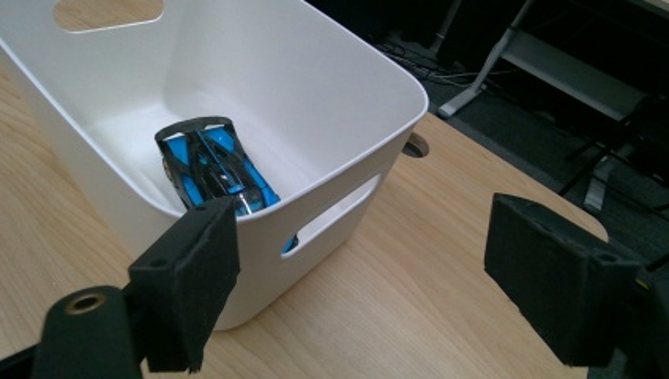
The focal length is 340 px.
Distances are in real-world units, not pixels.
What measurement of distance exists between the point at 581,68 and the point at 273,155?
1814 millimetres

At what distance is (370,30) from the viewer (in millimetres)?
1836

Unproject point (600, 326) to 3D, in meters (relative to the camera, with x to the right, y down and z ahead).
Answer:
(0.051, 0.026, 0.065)

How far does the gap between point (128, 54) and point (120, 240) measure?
0.169 metres

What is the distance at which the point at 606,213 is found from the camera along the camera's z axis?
1.469m

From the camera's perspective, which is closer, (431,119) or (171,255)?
(171,255)

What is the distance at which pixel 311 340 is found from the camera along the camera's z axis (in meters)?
0.248

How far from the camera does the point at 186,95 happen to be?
36.3 cm

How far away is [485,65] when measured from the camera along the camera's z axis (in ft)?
5.753

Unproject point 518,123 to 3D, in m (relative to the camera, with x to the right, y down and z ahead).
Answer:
(0.966, -0.342, 1.789)

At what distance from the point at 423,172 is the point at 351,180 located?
239 mm

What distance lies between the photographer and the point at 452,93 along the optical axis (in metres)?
1.813

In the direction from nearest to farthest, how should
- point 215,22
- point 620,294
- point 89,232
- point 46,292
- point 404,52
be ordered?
1. point 620,294
2. point 46,292
3. point 89,232
4. point 215,22
5. point 404,52

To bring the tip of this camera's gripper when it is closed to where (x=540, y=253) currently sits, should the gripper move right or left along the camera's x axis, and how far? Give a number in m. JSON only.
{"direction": "right", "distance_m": 0.036}

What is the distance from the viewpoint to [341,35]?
246 millimetres

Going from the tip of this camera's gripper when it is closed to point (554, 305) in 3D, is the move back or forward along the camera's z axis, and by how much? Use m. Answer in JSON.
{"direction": "back", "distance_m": 0.041}

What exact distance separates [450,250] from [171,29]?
1.111ft

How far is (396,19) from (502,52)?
25.50 inches

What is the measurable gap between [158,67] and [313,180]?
0.188m

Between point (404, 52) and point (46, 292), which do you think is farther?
point (404, 52)

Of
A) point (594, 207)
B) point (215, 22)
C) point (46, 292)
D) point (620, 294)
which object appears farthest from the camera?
point (594, 207)

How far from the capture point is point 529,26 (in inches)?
63.41

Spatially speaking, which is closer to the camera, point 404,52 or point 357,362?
point 357,362

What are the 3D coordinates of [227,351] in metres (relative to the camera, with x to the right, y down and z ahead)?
(-0.072, 0.110, 0.231)

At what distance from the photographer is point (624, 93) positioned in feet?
5.006

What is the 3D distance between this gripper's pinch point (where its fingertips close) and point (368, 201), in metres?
0.139

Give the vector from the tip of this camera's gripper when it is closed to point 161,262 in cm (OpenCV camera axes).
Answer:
(-4.1, 0.7, -4.9)
